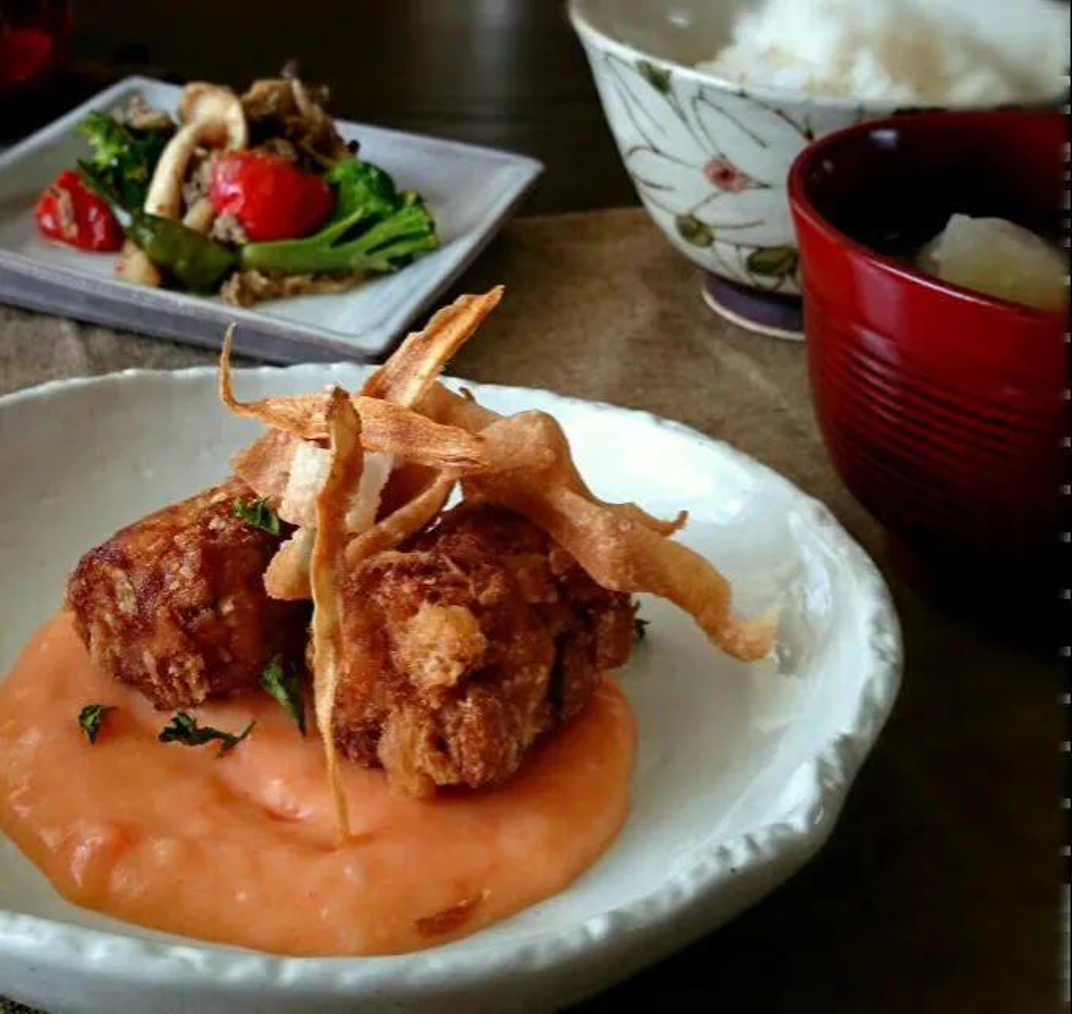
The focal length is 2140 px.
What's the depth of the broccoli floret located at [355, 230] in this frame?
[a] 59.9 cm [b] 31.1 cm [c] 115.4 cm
a

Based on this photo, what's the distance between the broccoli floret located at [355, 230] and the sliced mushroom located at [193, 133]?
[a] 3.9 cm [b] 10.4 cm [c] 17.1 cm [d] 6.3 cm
d

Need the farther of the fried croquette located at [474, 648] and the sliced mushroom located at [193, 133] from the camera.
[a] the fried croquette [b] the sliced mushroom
b

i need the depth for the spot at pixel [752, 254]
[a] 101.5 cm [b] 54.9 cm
b

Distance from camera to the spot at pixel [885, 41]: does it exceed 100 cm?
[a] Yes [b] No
b

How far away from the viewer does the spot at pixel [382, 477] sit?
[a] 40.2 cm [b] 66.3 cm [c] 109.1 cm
a

